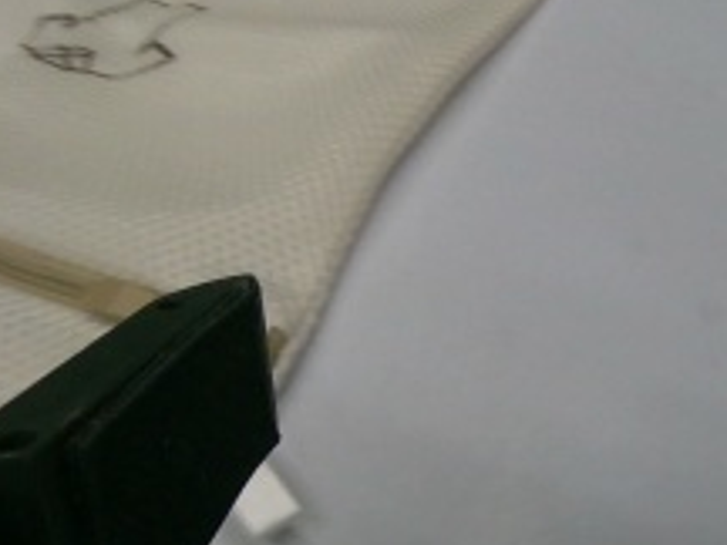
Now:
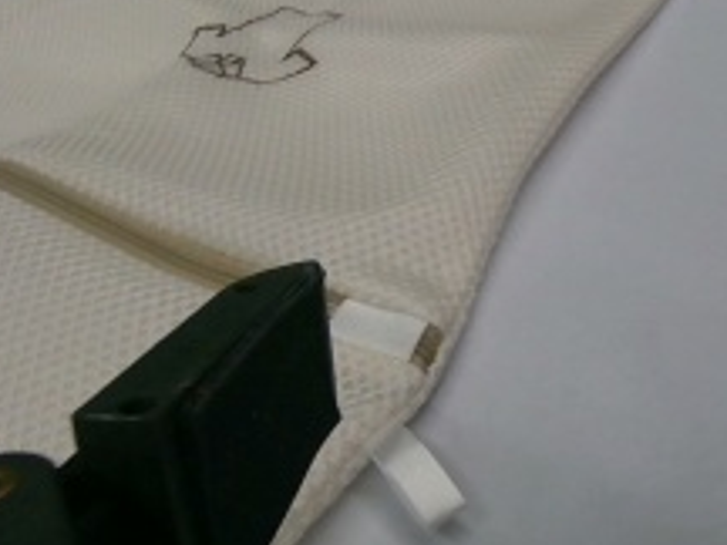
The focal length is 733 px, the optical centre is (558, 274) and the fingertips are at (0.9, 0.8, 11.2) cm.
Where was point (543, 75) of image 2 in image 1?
[411, 71]
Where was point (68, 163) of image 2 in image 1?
out of view
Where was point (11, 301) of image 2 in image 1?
out of view
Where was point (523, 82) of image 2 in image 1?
[389, 78]
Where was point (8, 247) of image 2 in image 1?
out of view
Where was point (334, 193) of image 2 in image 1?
[178, 192]
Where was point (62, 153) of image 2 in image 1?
out of view
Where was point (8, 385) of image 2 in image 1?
out of view
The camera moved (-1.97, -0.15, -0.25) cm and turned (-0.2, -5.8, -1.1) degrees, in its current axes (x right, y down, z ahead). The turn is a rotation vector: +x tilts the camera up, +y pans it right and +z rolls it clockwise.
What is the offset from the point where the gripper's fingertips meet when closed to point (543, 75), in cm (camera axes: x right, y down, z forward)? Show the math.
Same point in image 1: (411, 71)
Lens distortion: small
Without the rotation = (411, 71) rotated by (0.2, 5.8, 1.1) degrees = (491, 69)
Parallax in x = 491 - 543 = -52 px
Pixels from centre = 491 - 558 = -67 px
Depth = (focal length × move right - pixels from centre × move ahead) / parallax = (733 × (-1.97) - (-67) × (-0.25)) / (-52) = (-1444.01 - 16.75) / (-52) = -1460.76 / (-52) = 28.1 cm
Right of the camera = (x - centre x) × depth / focal length = (543 - 558) × 28.1 / 733 = -0.6 cm
Down from the camera = (y - centre y) × depth / focal length = (75 - 274) × 28.1 / 733 = -7.6 cm
From the fingertips = (right, down, depth) - fingertips = (-0.6, -7.6, 28.1) - (0.9, 0.8, 11.2) = (-1.5, -8.4, 16.9) cm
Between the fingers? no
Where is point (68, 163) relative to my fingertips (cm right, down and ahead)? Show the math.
Same point in image 1: out of view, so can't triangulate
Depth ≈ 24.1 cm
Right of the camera ≈ -16.3 cm
Down from the camera ≈ -3.7 cm
From the fingertips = (right, down, depth) - fingertips = (-16.3, -3.7, 24.1) - (0.9, 0.8, 11.2) = (-17.2, -4.5, 12.9) cm
Between the fingers? no
